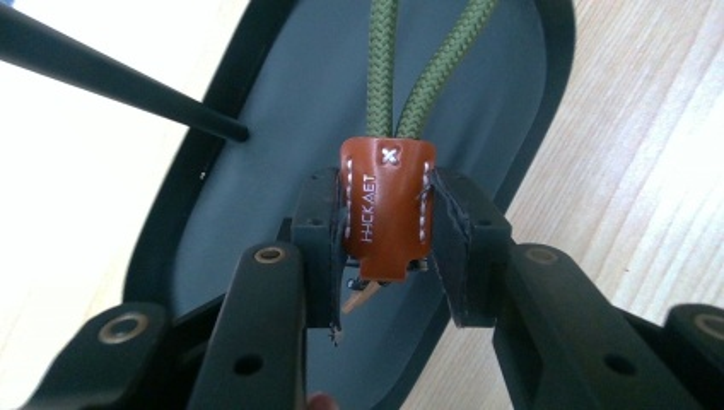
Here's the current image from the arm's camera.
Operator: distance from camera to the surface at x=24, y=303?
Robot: 227 millimeters from the camera.
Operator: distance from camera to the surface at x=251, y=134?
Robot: 212 millimeters from the camera.
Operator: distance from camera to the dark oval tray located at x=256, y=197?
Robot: 212 millimeters from the camera.
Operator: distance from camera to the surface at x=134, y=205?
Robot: 220 millimeters from the camera.
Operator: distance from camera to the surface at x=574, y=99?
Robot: 190 millimeters from the camera.
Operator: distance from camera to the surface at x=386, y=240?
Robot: 100 millimeters from the camera.
